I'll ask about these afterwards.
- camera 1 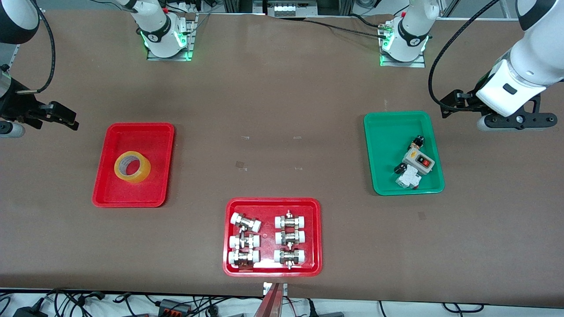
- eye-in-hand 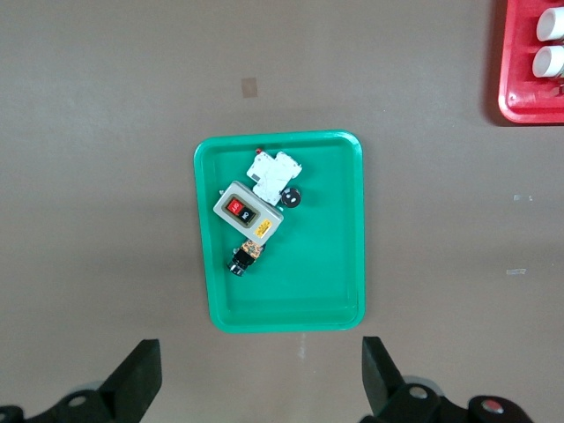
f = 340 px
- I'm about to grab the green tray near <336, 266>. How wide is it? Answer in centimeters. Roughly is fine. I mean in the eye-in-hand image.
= 26
